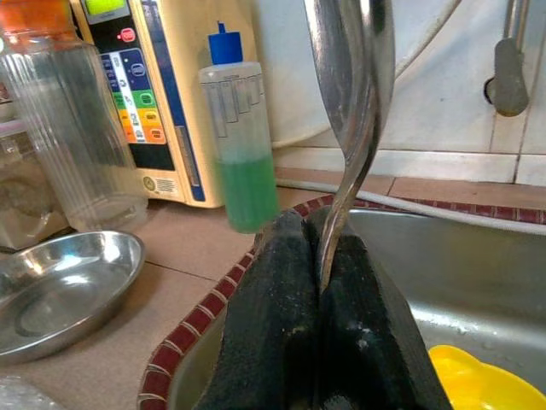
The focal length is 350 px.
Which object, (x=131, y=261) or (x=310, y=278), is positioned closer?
(x=310, y=278)

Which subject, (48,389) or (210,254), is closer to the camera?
(48,389)

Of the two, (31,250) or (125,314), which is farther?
(31,250)

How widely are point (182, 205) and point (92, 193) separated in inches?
4.33

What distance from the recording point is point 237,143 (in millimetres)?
335

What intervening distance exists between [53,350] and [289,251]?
10.36 inches

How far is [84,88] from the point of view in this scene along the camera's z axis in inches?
14.01

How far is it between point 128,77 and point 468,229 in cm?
39.8

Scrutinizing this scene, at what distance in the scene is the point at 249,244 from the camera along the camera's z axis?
36.1 cm

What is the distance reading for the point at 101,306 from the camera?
10.10 inches

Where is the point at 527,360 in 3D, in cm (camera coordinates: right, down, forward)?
(26.9, 16.6, 35.5)

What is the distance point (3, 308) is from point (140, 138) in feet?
0.69

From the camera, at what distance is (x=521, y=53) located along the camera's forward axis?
1.015 ft

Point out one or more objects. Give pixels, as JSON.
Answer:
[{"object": "spoon", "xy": [355, 102]}]

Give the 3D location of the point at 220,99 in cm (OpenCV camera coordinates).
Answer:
(-4.7, -9.5, 31.8)

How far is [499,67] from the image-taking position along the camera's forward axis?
31.2 centimetres

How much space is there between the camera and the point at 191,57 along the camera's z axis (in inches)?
13.05

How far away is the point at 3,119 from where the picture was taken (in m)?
0.36
